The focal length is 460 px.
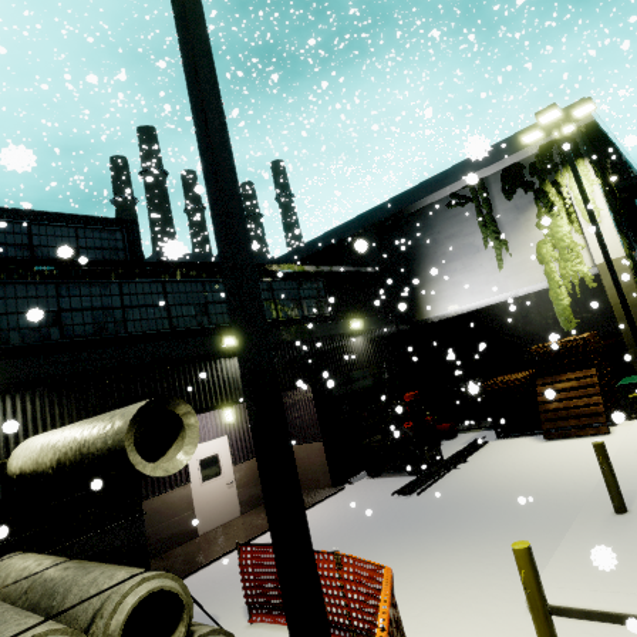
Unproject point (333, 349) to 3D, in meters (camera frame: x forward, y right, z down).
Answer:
(17.40, 0.66, 1.05)

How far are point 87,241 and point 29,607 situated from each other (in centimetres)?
1100

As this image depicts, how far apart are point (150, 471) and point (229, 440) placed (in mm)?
9403

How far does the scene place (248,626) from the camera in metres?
8.27

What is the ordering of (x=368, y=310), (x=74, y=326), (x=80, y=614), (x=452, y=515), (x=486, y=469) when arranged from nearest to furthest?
1. (x=80, y=614)
2. (x=452, y=515)
3. (x=74, y=326)
4. (x=486, y=469)
5. (x=368, y=310)

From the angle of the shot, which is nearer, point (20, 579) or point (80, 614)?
point (80, 614)

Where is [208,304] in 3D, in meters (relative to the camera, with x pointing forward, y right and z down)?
(14.32, -3.27, -0.50)

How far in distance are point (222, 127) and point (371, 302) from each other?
54.8 feet

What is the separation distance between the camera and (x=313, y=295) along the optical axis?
17.6m

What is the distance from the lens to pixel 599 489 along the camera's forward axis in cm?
891

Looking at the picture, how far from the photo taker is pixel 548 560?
7.25m

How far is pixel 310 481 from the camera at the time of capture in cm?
1646

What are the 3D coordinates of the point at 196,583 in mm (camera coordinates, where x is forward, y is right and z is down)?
(10956, -2545, 5666)

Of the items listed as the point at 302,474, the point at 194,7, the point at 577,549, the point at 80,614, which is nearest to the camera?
the point at 194,7

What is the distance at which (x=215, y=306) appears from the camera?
47.5ft

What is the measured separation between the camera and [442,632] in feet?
20.9

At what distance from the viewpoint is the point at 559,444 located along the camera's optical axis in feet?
43.9

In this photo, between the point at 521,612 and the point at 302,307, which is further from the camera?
the point at 302,307

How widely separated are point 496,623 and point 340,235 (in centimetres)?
1862

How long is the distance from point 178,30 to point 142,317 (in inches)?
402

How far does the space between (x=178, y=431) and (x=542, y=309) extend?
18759 millimetres

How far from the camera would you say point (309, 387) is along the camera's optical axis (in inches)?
638

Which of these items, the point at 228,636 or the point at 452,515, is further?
the point at 452,515
